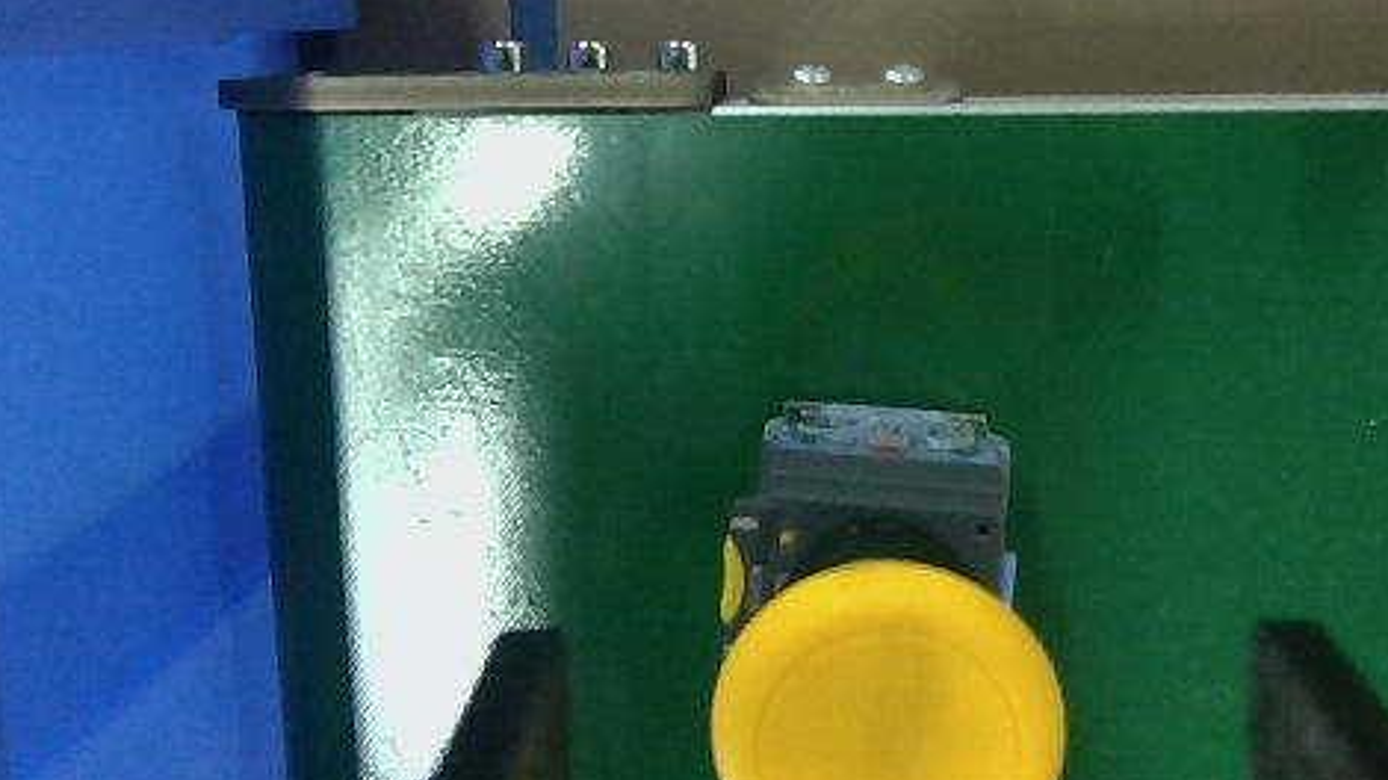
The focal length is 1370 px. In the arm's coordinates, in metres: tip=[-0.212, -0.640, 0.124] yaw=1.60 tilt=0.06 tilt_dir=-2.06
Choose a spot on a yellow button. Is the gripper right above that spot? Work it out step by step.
Yellow button: at (887, 701)
Going straight down, the gripper lands at: (899, 667)
Offset right in the picture ≈ -0.001 m
Offset up in the picture ≈ -0.005 m
Picture right, in the arm's axes = (cos(yaw), sin(yaw)) = (cos(1.60), sin(1.60)) = (-0.029, 1.000)
Picture up, in the arm's axes = (-sin(yaw), cos(yaw)) = (-1.000, -0.029)
Move = offset right * picture right + offset up * picture up = -0.001 * (-0.029, 1.000) + (-0.005) * (-1.000, -0.029) = (0.005, -0.001) m
Goal = tip + move = (-0.212, -0.640) + (0.005, -0.001) = (-0.207, -0.641) m
Distance to move = sqrt(0.005^2 + (-0.001)^2) = 0.005 m
Lined up (within 0.02 m)? 0.005 < 0.02, so yes
